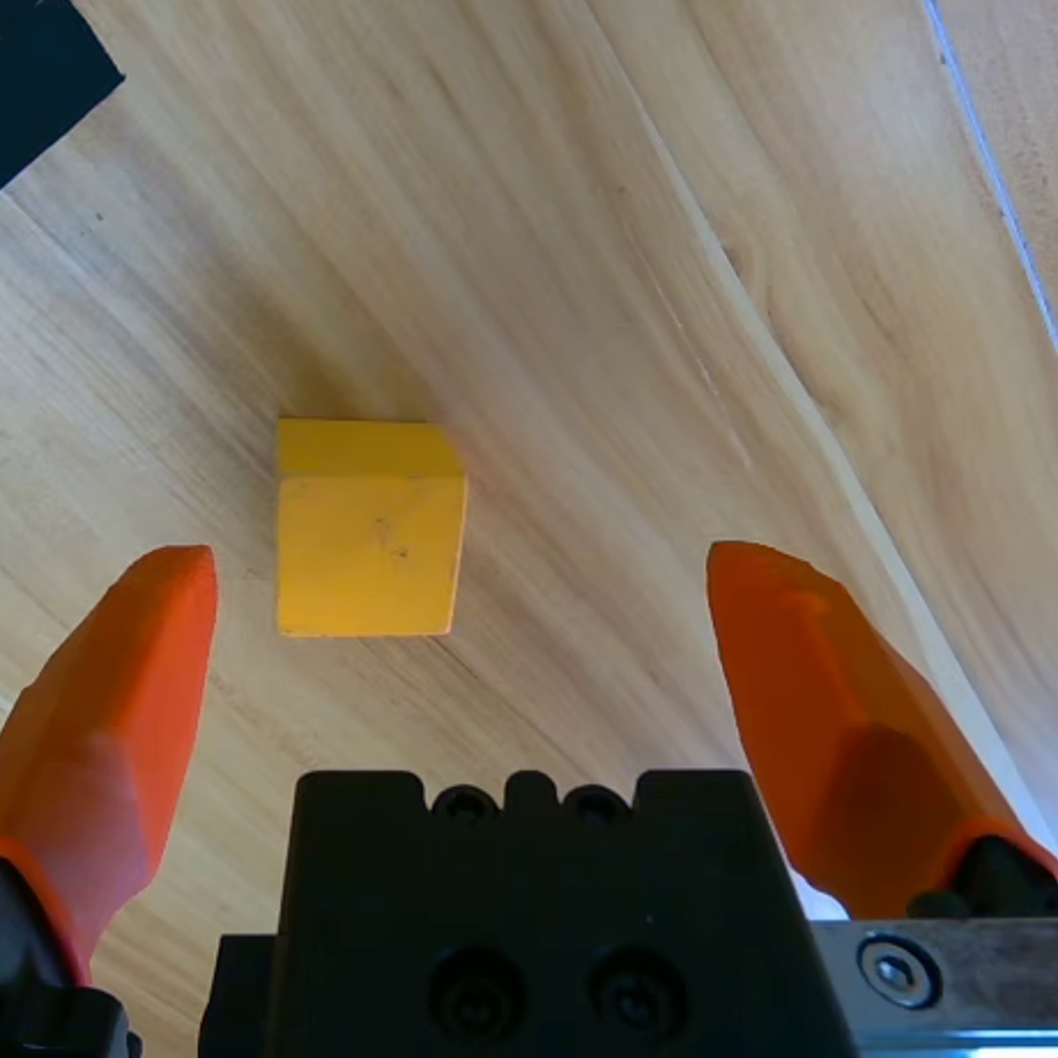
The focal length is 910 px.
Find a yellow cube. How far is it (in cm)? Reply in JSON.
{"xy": [366, 530], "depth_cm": 19.2}
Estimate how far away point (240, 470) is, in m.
0.223
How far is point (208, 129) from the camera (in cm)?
19.1
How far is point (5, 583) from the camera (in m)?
0.224
